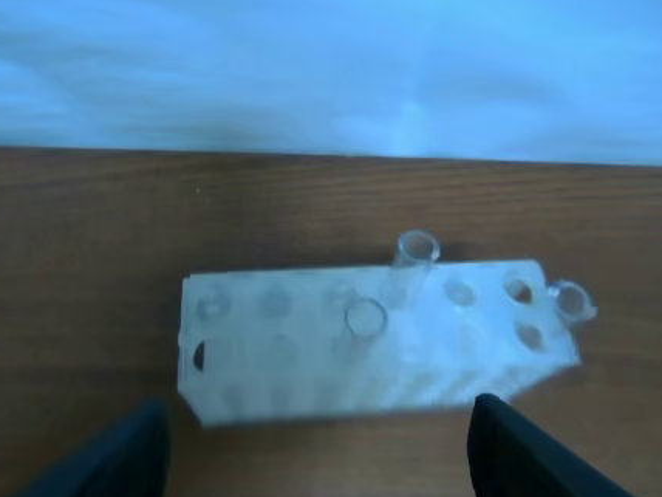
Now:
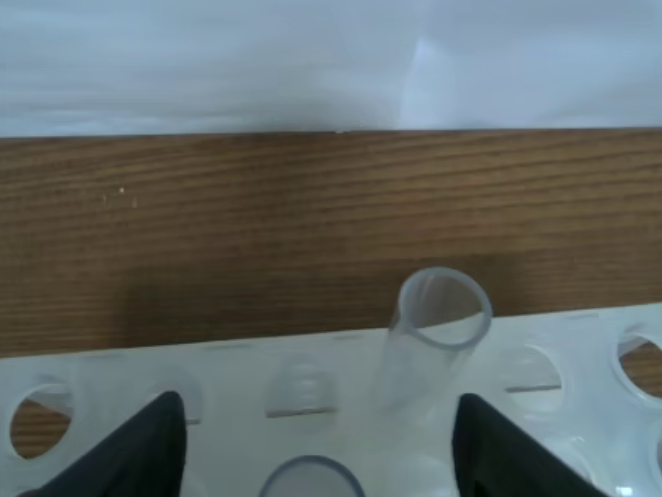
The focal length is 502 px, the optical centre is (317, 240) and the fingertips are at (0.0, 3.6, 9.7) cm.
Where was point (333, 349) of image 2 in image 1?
[358, 278]
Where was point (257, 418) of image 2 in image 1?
[321, 311]
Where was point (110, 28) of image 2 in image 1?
[203, 84]
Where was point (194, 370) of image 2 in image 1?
[288, 286]
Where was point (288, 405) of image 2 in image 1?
[335, 305]
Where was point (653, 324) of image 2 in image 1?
[524, 271]
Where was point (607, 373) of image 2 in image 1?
[497, 293]
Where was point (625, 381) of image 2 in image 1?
[506, 296]
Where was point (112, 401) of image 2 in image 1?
[245, 299]
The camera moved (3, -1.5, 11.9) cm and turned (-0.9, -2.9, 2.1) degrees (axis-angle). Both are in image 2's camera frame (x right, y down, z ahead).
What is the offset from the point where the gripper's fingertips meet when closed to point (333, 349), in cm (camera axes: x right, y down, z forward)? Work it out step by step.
In image 1: (358, 278)
Lens distortion: small
With the camera's turn undone = (358, 278) rotated by (0.9, 2.9, -2.1) degrees = (385, 268)
Shift in y = 268 - 349 = -81 px
Pixels from centre = 268 - 240 = 28 px
Depth = (focal length * move down - pixels from centre * move ahead) / shift = (502 * (-1.5) - 28 * 11.9) / (-81) = (-753 - 333.2) / (-81) = -1086.2 / (-81) = 13.4 cm
Right of the camera = (x - centre x) * depth / focal length = (333 - 317) * 13.4 / 502 = 0.4 cm
Down from the camera = (y - centre y) * depth / focal length = (349 - 240) * 13.4 / 502 = 2.9 cm
Offset = (right, down, depth) - fingertips = (0.4, 2.9, 13.4) - (0.0, 3.6, 9.7) = (0.4, -0.7, 3.7) cm
Is that point where the fingertips would close? no
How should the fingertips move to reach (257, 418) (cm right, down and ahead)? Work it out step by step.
In image 1: (321, 311)
Lens distortion: small
With the camera's turn undone = (321, 311) rotated by (0.9, 2.9, -2.1) degrees = (349, 302)
Shift in y = 302 - 418 = -116 px
Pixels from centre = 302 - 240 = 62 px
Depth = (focal length * move down - pixels from centre * move ahead) / shift = (502 * (-1.5) - 62 * 11.9) / (-116) = (-753 - 737.8) / (-116) = -1490.8 / (-116) = 12.9 cm
Right of the camera = (x - centre x) * depth / focal length = (257 - 317) * 12.9 / 502 = -1.5 cm
Down from the camera = (y - centre y) * depth / focal length = (418 - 240) * 12.9 / 502 = 4.6 cm
Offset = (right, down, depth) - fingertips = (-1.5, 4.6, 12.9) - (0.0, 3.6, 9.7) = (-1.5, 1.0, 3.2) cm
Is that point where the fingertips would close? no
